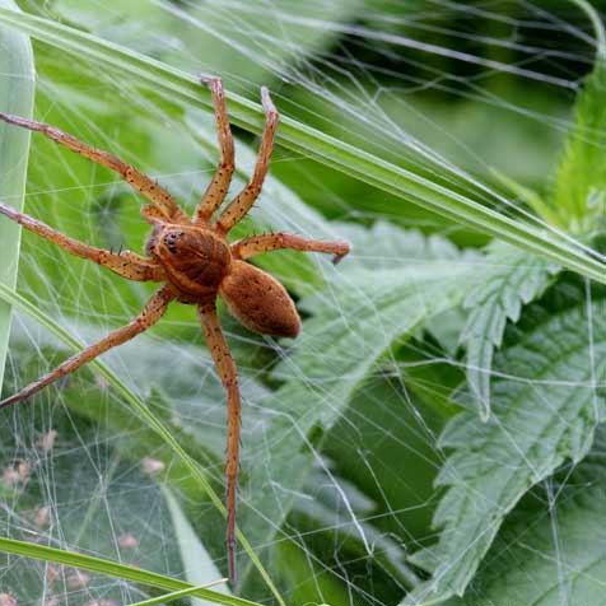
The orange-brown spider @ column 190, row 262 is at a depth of 141 millimeters.
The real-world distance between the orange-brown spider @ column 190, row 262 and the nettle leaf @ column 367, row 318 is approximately 23 millimeters.
